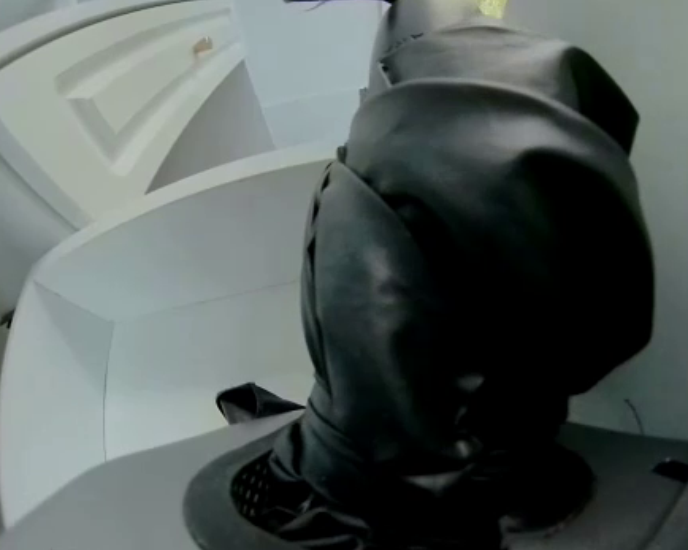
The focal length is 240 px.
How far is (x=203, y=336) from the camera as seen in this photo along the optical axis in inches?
5.23

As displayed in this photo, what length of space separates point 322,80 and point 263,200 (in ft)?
3.086

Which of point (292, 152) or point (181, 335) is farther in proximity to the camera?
point (181, 335)

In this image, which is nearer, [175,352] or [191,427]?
[191,427]

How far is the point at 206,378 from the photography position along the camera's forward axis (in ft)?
0.398

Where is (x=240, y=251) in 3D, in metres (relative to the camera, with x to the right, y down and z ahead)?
(-0.051, -0.012, 0.115)

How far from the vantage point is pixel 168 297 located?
5.19 inches

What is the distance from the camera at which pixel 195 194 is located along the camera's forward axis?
0.088 m

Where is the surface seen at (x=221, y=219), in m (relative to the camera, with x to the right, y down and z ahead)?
(-0.053, -0.024, 0.099)

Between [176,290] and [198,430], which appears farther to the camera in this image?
[176,290]

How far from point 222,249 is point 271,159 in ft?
0.164

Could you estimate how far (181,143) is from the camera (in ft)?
0.779

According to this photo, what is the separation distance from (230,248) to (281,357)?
0.195 feet

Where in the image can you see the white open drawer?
(160, 306)

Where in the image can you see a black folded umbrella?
[477,259]

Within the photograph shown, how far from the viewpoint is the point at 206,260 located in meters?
0.116

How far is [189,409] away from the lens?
4.50 inches

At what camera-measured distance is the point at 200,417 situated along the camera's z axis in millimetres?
111

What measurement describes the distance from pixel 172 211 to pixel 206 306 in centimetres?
6.8
